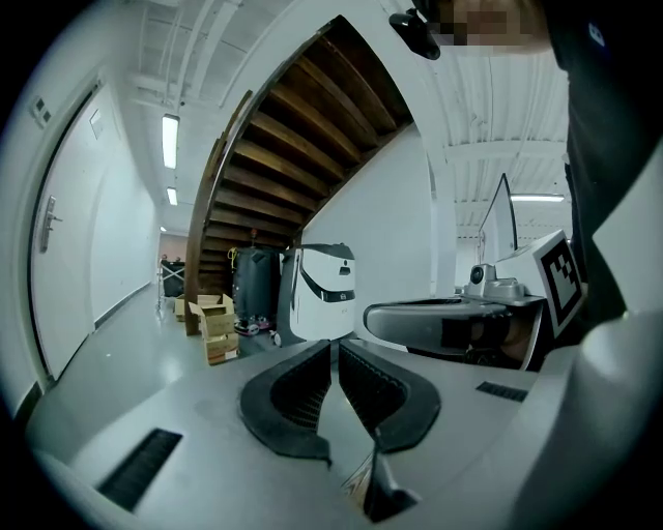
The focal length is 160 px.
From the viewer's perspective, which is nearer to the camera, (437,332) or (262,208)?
(437,332)

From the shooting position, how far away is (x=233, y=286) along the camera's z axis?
178.4 cm

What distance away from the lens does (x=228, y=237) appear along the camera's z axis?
5.820ft

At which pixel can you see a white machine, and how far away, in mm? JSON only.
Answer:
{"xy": [322, 293], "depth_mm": 1263}

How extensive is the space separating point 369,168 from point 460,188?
2318 mm

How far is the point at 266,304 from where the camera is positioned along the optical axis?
1825 millimetres

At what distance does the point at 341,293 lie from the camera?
4.449ft

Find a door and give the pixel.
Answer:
[63, 229]

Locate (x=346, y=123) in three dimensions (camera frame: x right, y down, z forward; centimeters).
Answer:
(11.4, -138.2, 122.4)

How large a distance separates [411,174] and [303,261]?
4.606ft

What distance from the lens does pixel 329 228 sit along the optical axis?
2000mm

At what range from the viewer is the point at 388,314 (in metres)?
0.103

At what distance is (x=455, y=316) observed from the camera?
3.10 inches

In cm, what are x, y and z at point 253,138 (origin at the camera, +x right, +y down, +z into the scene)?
(-72.2, -111.9, 106.7)

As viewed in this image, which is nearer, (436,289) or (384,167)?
(384,167)

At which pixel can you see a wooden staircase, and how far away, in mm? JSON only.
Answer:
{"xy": [301, 125], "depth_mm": 1130}

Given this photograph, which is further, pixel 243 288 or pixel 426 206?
pixel 243 288

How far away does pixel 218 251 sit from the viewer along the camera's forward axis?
2.018m

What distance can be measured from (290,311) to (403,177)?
1.745 metres

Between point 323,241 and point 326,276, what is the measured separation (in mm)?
855
